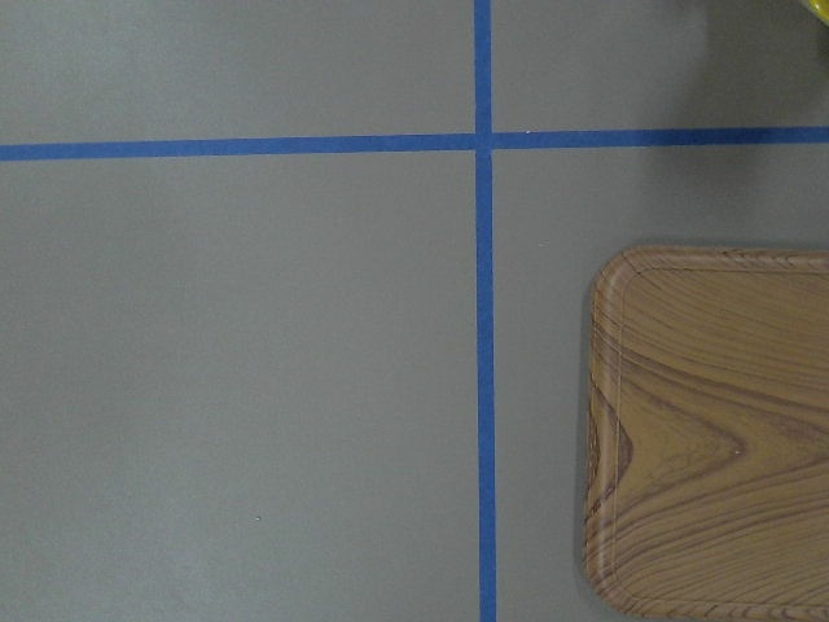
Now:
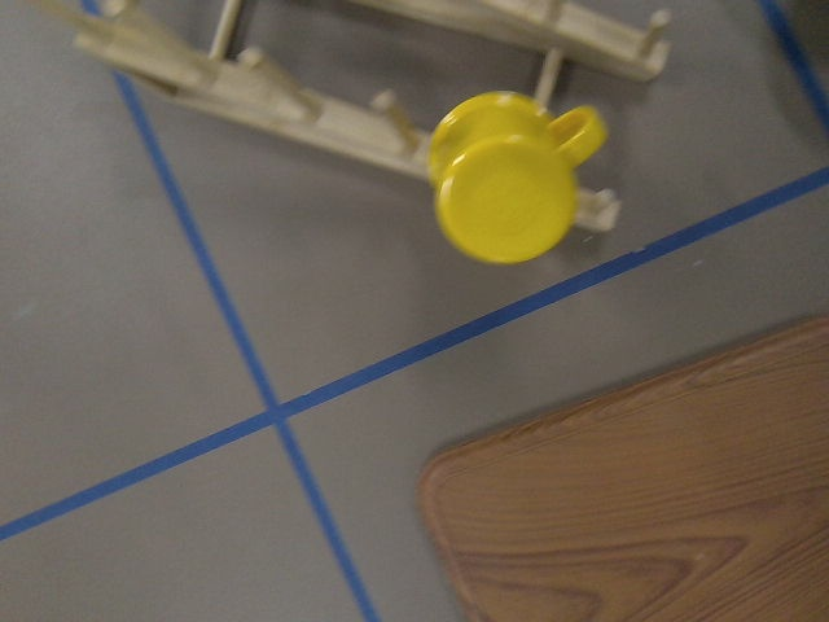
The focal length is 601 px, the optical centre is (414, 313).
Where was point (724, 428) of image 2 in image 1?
out of view
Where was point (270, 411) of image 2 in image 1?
[478, 135]
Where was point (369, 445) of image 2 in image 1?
[568, 210]
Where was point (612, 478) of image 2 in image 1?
[811, 334]
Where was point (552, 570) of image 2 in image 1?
[711, 402]
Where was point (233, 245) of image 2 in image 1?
out of view
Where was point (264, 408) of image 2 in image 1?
[474, 130]
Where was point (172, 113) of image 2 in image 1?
out of view
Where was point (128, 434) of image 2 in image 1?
[309, 92]
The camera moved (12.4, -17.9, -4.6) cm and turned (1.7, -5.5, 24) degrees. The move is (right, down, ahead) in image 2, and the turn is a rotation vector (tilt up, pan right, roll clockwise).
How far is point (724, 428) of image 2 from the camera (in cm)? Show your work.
Match in image 1: out of view, so can't triangulate
Depth by eye ≈ 35.7 cm
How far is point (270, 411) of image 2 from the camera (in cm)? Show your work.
Match in image 1: (478, 135)
Lens distortion: small
Without the rotation = (478, 135) rotated by (-1.7, 5.5, -24) degrees = (460, 130)
Shift in y = 130 − 411 = -281 px
Pixels from centre = 130 − 313 = -183 px
Depth = (focal length × move down − pixels from centre × move ahead) ÷ shift = (601 × (-17.9) − (-183) × (-4.6)) ÷ (-281) = (-10757.9 − 841.8) ÷ (-281) = -11599.7 ÷ (-281) = 41.3 cm
